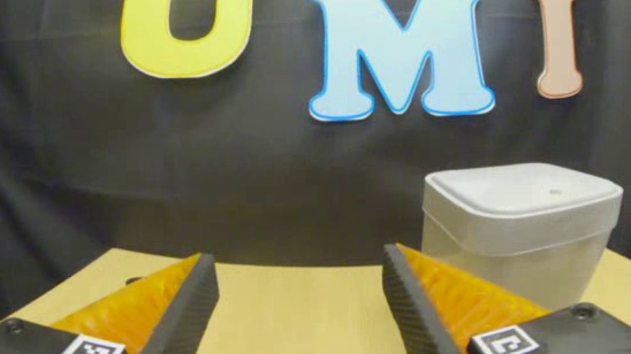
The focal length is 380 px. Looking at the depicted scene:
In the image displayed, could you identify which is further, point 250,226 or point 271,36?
point 250,226

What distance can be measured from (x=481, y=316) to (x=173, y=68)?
0.829 meters

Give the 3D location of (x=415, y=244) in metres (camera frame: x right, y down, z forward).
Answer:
(0.237, 0.192, 0.857)

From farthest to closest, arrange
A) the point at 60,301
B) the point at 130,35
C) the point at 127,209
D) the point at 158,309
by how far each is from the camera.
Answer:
the point at 127,209 > the point at 130,35 > the point at 60,301 > the point at 158,309

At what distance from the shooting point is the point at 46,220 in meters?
0.859

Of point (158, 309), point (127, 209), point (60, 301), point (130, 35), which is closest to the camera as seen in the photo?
point (158, 309)

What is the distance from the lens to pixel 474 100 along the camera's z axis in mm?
777

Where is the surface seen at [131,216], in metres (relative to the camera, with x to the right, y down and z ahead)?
(-0.454, 0.135, 0.848)

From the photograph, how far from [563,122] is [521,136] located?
0.507 ft

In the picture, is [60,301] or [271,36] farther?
[271,36]

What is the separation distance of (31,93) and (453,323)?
1.094m

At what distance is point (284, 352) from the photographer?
0.540 metres

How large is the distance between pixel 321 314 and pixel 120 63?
2.538 feet

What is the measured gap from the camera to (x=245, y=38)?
2.460 ft

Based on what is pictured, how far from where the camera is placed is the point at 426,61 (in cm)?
75.6

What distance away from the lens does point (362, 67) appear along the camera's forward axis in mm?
758

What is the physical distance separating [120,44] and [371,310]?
0.874 metres

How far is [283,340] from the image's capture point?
0.573m

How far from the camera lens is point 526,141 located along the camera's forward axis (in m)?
0.818

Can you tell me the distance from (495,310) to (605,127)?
1075 millimetres

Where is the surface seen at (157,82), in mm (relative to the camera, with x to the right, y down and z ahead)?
(-368, -238, 769)

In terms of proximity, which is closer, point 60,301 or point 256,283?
point 60,301

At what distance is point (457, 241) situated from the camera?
1.294ft
